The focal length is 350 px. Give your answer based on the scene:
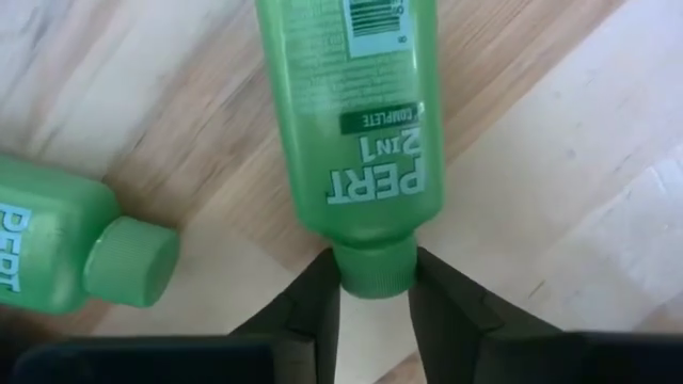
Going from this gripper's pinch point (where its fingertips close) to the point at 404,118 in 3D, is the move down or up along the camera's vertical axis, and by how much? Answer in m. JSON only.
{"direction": "up", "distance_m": 0.035}

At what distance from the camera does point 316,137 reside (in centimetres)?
7.5

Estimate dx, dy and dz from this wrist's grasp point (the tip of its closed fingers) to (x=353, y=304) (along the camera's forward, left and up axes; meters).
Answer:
(0.011, 0.007, -0.019)

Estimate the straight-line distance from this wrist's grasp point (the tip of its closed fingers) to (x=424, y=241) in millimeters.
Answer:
17

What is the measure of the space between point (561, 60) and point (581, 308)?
85 millimetres

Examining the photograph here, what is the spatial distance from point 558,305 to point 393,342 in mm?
59

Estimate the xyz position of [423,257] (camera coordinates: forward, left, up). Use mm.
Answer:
(94, -22, -17)

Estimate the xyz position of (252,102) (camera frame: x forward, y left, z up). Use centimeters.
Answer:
(9.7, 2.6, 2.6)

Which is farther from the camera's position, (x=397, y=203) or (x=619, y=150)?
(x=619, y=150)

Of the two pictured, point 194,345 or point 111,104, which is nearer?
point 194,345

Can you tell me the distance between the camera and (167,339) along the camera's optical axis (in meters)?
0.035

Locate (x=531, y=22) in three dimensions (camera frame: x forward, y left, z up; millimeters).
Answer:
(89, -49, 45)

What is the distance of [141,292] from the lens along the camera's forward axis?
0.095 metres

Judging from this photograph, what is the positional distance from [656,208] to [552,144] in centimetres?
4.2

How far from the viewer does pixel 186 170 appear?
0.104m

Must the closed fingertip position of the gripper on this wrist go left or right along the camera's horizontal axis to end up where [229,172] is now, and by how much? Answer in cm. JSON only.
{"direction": "left", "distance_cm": 4.4}

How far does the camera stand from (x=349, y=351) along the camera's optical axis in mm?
128

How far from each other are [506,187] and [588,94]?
33 millimetres

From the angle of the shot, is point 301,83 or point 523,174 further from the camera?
point 523,174

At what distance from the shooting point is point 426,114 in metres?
0.076

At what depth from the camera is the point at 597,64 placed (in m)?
0.092

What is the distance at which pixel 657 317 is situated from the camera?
121 mm

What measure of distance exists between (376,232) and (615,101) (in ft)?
0.256

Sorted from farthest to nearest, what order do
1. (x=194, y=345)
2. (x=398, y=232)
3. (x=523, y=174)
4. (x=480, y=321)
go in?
(x=523, y=174)
(x=398, y=232)
(x=480, y=321)
(x=194, y=345)

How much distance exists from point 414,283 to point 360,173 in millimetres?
35

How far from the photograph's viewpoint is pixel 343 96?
0.072m

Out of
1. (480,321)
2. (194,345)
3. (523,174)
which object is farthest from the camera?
(523,174)
